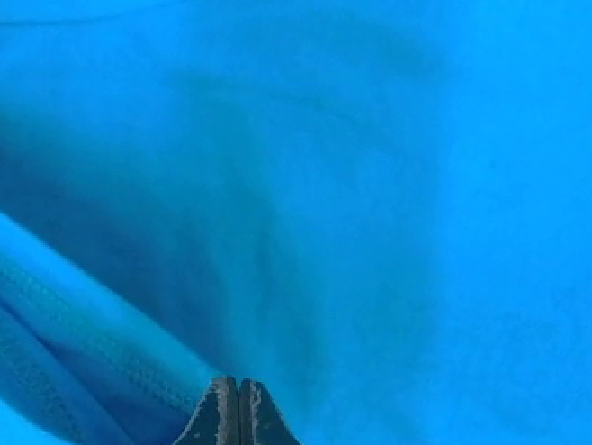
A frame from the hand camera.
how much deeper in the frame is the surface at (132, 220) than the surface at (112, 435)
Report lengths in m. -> 0.028 m
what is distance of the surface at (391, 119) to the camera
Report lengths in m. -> 0.200 m
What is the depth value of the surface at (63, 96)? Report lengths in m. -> 0.203 m
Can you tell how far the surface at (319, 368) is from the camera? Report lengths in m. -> 0.201 m
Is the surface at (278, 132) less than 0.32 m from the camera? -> Yep
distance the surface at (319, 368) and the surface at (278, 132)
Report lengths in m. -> 0.068 m
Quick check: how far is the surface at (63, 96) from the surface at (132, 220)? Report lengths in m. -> 0.040 m
